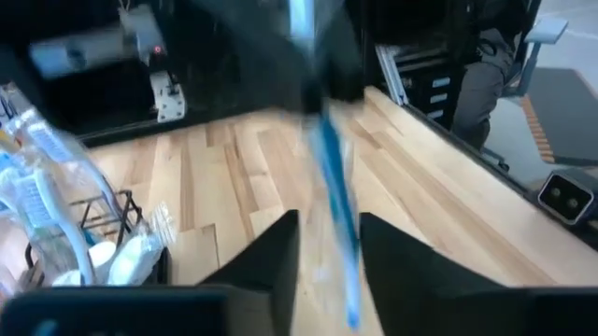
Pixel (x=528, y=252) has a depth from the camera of 0.294 m.
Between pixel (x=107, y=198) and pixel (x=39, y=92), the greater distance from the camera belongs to pixel (x=107, y=198).
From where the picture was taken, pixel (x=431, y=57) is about 0.659 m away.
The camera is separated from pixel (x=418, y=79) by 0.653 m.
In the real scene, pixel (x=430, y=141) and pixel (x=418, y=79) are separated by 0.258 m, point to point.
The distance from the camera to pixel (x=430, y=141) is 0.454 m.
